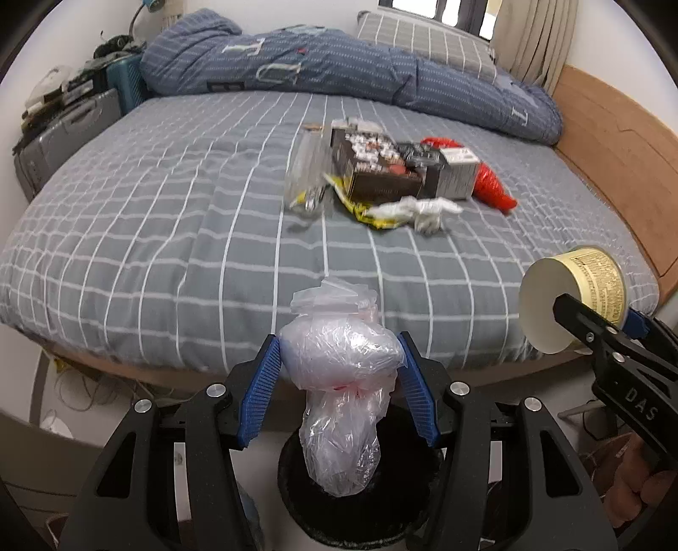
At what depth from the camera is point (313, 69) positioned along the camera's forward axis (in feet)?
2.12

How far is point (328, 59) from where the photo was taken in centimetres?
62.1

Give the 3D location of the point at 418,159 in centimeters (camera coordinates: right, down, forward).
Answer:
(10.7, -15.6, 30.5)

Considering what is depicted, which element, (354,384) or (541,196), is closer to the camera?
(354,384)

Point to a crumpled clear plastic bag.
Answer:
(339, 356)

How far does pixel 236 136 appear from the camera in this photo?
0.42 meters

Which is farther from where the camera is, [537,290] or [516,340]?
[516,340]

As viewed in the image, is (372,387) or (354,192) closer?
(372,387)

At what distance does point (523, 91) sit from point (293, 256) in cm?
137.8

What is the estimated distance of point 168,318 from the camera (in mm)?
203

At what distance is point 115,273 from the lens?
0.21 meters

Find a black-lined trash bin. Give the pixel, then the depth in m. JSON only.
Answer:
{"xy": [296, 474], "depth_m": 0.350}

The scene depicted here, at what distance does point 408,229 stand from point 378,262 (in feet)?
0.24

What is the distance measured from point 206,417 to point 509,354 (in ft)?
1.02

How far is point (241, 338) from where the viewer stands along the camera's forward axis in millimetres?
210

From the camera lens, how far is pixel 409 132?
1.860ft

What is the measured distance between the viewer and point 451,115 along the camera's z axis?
76.4 cm

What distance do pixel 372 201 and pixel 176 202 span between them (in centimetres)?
25.0

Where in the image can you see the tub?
(598,282)

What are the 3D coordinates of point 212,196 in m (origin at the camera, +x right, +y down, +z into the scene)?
(-0.155, -0.103, 0.289)
